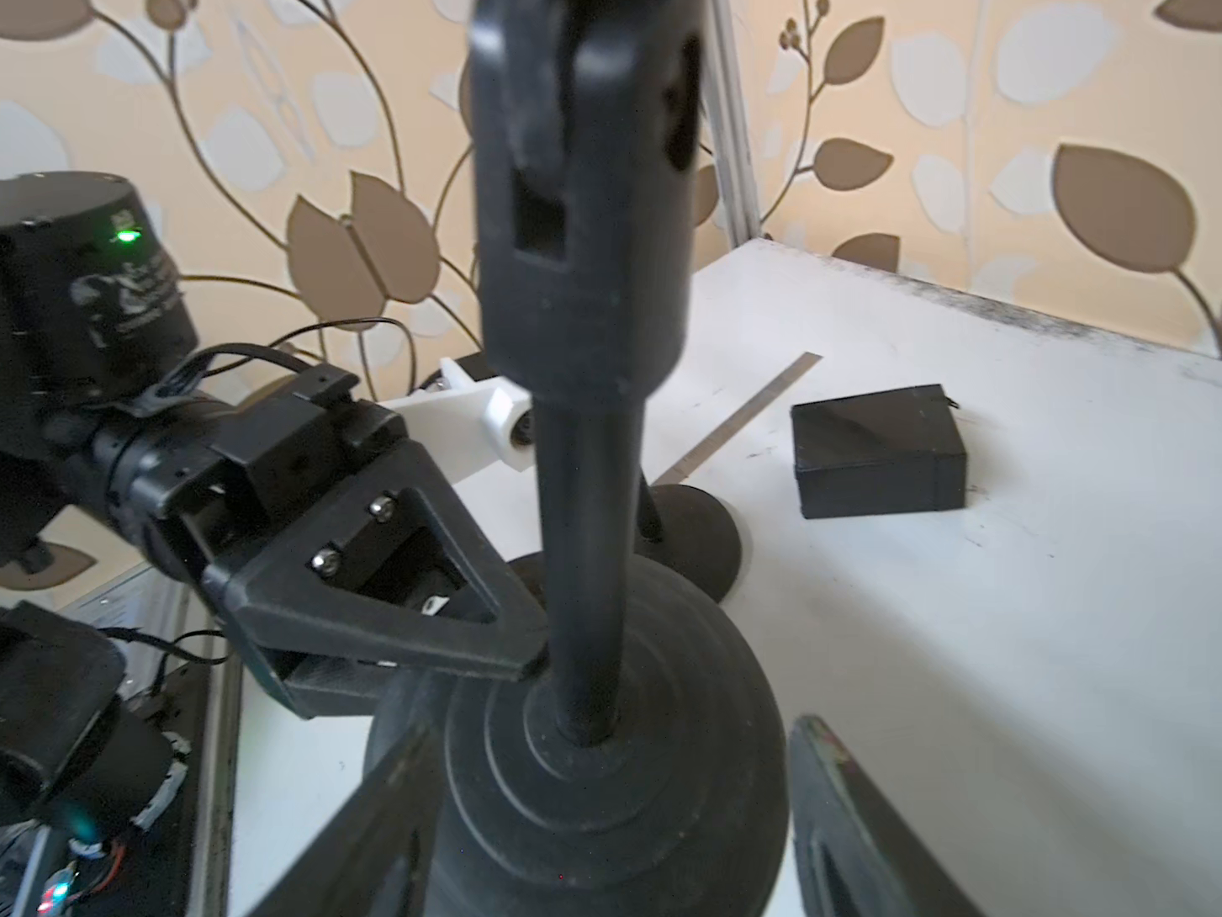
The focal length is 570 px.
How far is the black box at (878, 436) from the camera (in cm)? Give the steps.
Physical size: about 7.8 cm
Opposite edges: (875, 394), (884, 513)
Size in the image = sqrt((884 - 875)^2 + (513 - 394)^2) = 119 px
Depth = focal length * physical size / size in the image = 570 * 7.8 / 119 = 37.4 cm
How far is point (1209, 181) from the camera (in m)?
0.365
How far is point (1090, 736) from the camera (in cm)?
25.8
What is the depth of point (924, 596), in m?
0.330
